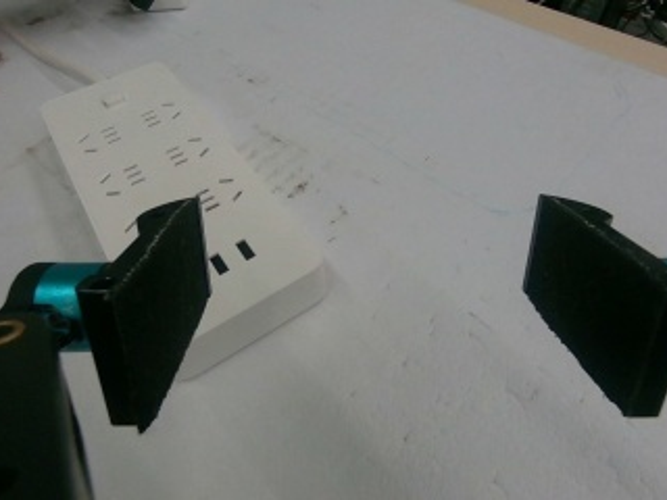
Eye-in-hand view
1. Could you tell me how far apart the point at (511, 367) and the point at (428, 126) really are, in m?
Around 0.173 metres, point to point.
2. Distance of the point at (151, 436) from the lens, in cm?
19.5 centimetres from the camera.
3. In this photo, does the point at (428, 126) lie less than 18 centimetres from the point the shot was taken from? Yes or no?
no
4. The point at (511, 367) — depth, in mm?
207 millimetres from the camera.
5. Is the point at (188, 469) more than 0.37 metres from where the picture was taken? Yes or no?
no
